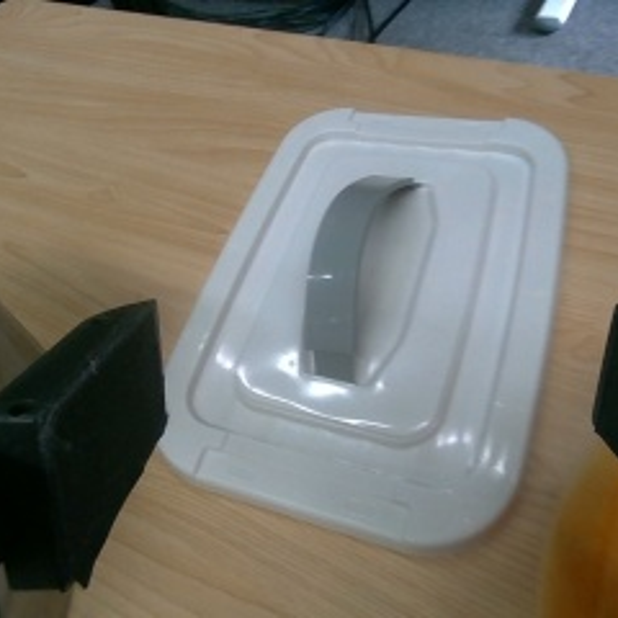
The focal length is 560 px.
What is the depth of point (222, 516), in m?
0.239
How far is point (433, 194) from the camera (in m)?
0.305
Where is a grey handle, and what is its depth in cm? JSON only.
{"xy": [354, 276], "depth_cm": 24.1}
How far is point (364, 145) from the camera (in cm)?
34.1
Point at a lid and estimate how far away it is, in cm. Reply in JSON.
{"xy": [384, 336], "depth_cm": 26.2}
